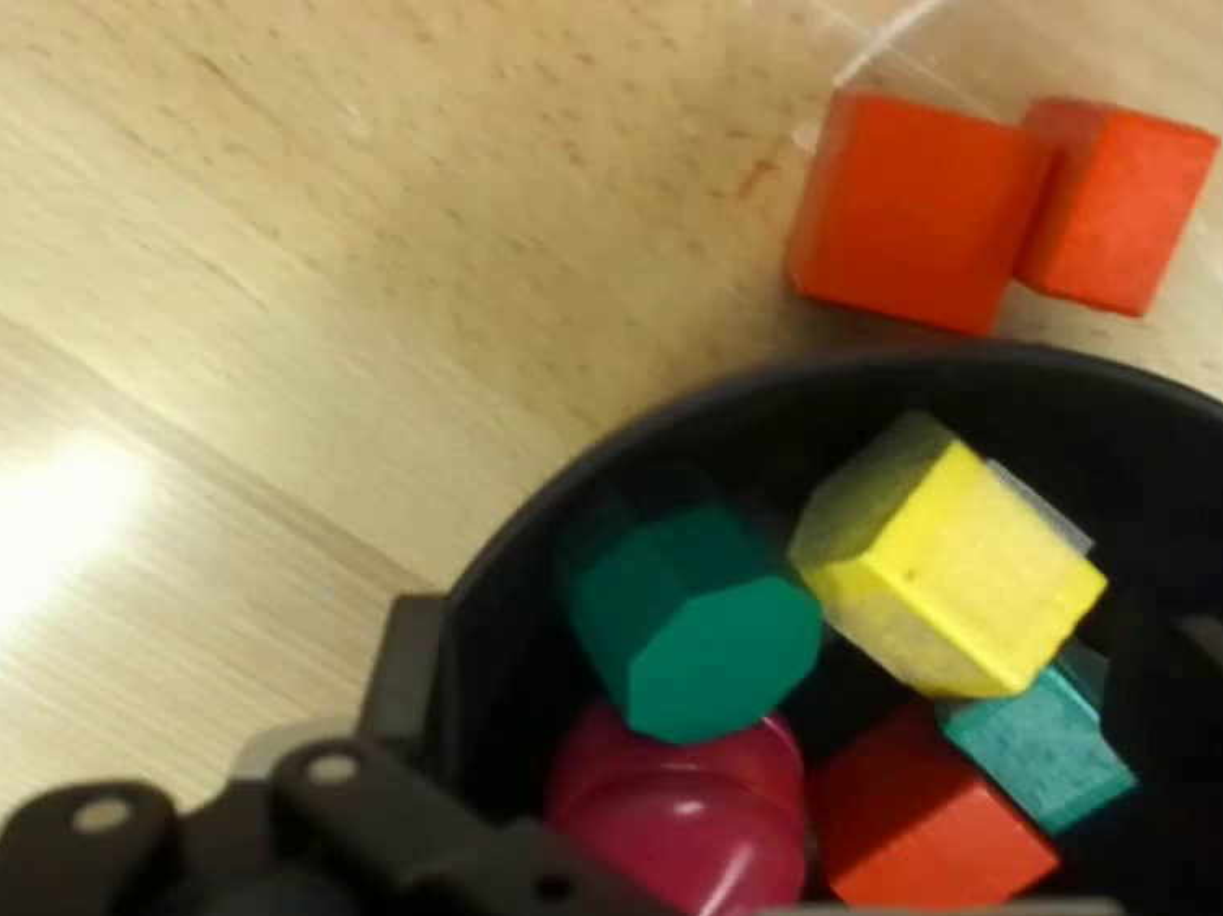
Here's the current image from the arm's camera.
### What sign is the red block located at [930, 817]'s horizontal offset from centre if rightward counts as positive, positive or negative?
positive

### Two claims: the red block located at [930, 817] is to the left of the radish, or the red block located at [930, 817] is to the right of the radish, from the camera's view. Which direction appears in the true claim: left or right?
right

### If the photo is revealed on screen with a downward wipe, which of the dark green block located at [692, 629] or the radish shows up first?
the dark green block

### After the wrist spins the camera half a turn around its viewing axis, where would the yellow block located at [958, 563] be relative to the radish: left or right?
left

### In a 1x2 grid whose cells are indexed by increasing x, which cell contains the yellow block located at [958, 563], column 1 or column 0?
column 1

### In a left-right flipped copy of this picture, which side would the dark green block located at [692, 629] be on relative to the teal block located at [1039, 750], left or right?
right

